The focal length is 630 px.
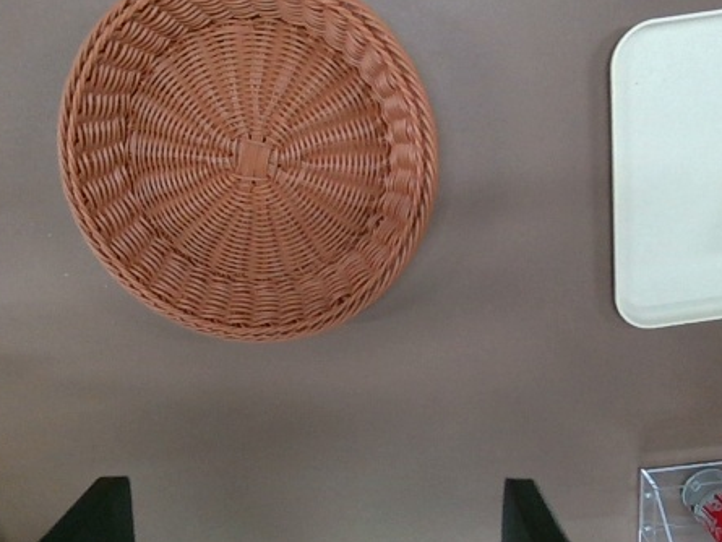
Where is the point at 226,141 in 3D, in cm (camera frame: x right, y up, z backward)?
(-11.0, 10.6, -52.0)

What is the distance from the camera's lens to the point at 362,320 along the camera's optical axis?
0.58 metres

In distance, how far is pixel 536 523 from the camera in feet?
0.40

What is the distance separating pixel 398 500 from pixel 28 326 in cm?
40.0

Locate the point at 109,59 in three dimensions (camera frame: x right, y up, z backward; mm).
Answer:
(-189, 159, -476)

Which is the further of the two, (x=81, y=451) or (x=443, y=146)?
(x=81, y=451)

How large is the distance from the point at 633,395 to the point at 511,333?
0.458ft

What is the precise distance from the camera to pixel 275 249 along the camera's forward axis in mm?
551

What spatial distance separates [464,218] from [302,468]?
0.30 m

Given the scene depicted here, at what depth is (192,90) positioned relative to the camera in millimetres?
509

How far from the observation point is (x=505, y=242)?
0.56m

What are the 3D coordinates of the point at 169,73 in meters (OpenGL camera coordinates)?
(-0.153, 0.158, -0.508)

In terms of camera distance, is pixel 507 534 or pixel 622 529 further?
pixel 622 529

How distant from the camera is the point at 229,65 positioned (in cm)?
50.4

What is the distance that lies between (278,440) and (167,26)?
38.7 centimetres

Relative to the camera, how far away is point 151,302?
524 millimetres

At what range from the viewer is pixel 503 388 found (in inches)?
23.75

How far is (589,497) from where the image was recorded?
639mm

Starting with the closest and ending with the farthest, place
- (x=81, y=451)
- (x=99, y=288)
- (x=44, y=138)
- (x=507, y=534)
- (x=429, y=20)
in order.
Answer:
(x=507, y=534), (x=429, y=20), (x=44, y=138), (x=99, y=288), (x=81, y=451)

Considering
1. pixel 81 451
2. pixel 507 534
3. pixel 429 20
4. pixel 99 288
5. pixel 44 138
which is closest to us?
pixel 507 534

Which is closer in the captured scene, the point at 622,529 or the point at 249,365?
the point at 249,365

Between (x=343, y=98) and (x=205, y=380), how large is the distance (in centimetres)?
29.5

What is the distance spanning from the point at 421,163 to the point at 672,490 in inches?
17.24
